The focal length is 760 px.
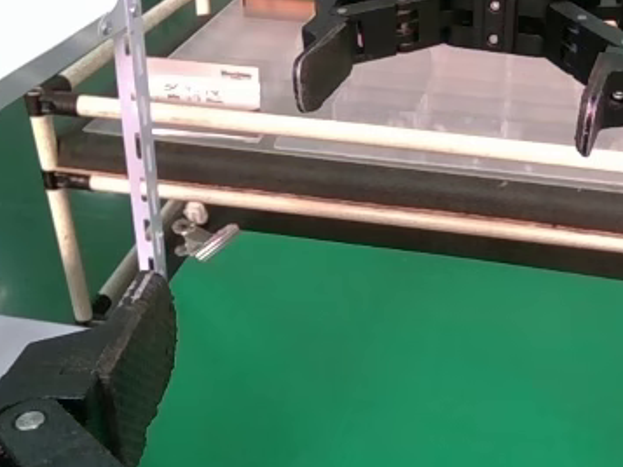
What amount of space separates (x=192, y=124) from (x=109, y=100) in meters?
0.12

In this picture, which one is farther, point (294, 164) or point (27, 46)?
point (294, 164)

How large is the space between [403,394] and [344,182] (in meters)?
0.45

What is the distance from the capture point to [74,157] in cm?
111.9

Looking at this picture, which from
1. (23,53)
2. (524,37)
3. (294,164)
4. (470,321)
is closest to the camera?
(524,37)

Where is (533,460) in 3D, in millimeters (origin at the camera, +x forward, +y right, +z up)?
(581, 175, -180)

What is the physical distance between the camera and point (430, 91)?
47.29 inches

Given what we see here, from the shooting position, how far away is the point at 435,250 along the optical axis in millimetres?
1060

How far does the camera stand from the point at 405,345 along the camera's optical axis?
70.1cm

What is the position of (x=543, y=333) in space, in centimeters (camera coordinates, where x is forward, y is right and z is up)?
(71.2, 22.4, -9.7)

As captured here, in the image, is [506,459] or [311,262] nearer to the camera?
[506,459]

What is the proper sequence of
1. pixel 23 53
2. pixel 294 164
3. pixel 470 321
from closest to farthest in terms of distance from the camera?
pixel 23 53
pixel 470 321
pixel 294 164

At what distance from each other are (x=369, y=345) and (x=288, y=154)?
0.43 m

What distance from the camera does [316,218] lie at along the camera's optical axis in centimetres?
110.5

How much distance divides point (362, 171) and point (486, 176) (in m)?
0.17

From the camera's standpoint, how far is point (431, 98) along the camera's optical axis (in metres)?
1.18

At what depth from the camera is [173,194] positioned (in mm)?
1106

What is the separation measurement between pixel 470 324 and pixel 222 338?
236 mm

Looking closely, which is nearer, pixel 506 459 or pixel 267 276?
pixel 506 459

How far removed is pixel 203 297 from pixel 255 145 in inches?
14.47

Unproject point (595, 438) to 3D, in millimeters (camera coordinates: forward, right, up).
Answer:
(600, 234, -169)

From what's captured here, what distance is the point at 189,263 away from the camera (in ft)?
2.66

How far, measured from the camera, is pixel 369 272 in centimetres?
79.8
